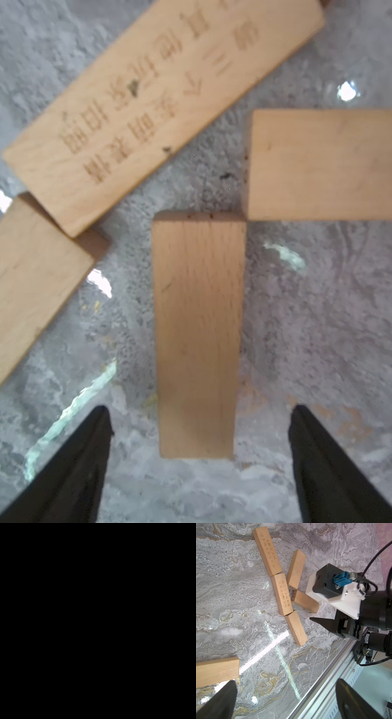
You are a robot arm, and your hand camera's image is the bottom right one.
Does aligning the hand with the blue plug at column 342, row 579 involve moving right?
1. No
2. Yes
2
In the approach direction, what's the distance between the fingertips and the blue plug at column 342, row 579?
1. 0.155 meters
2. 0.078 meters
2
